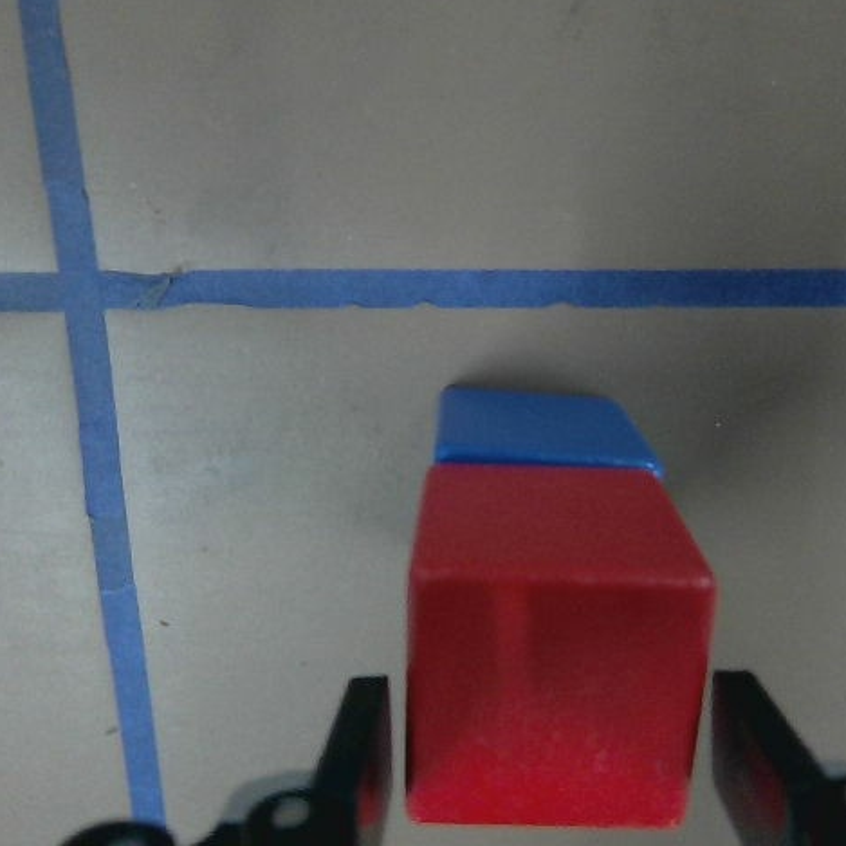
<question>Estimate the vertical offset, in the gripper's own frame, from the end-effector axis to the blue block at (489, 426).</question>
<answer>up: 5.3 centimeters</answer>
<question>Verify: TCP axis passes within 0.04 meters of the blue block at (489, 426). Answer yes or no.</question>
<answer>no</answer>
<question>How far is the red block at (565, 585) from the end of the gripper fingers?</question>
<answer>roughly 4.5 centimeters</answer>
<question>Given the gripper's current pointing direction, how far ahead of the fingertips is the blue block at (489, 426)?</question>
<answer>roughly 3.5 centimeters</answer>
